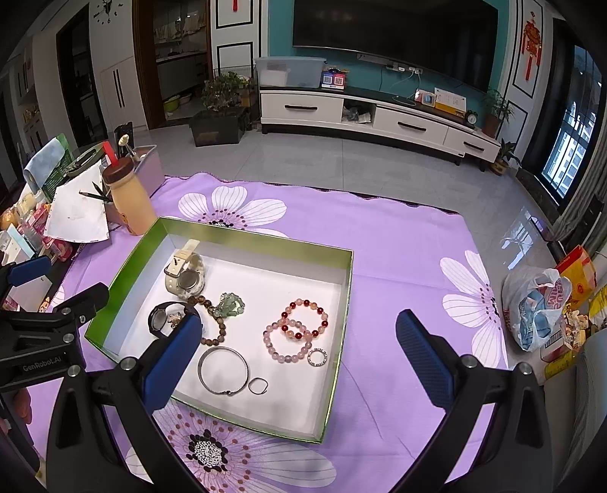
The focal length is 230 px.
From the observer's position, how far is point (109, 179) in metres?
0.27

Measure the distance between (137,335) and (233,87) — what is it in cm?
185.1

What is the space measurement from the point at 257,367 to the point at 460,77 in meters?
2.26

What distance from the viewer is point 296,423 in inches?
7.74

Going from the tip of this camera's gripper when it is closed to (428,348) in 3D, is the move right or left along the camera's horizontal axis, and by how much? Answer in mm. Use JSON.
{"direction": "right", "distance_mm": 50}

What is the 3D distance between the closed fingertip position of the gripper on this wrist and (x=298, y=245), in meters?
0.15

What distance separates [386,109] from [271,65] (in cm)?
86.6

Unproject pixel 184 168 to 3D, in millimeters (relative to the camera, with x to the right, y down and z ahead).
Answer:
(-776, -527, 1367)

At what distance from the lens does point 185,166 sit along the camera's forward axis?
4.532 feet

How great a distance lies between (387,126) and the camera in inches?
58.07

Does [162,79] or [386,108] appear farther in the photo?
[162,79]

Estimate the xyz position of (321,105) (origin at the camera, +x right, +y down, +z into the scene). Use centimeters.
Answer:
(15.3, -100.5, 143.7)

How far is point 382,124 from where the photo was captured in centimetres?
147.6

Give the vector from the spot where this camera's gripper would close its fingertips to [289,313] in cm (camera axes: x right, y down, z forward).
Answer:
(-1.4, 4.7, 15.4)

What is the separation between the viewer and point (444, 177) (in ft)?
4.72

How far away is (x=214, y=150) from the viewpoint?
151.9cm

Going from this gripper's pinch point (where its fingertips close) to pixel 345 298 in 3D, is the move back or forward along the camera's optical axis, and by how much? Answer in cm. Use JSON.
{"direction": "forward", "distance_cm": 10.6}

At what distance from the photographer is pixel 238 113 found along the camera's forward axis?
4.729 ft

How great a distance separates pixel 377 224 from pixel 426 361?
0.35 metres

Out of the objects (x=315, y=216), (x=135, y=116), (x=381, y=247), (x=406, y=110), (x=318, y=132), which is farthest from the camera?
(x=135, y=116)

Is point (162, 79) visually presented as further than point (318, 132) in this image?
Yes

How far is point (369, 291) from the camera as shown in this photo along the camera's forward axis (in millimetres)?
311

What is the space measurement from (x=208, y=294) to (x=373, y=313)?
0.22 meters

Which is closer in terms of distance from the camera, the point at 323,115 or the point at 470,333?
the point at 470,333

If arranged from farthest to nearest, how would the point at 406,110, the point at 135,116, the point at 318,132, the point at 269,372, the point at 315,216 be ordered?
the point at 135,116 → the point at 318,132 → the point at 406,110 → the point at 315,216 → the point at 269,372

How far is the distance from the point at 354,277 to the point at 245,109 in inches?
67.93

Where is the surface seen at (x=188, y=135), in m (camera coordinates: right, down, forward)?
(-1.005, -1.005, 1.759)
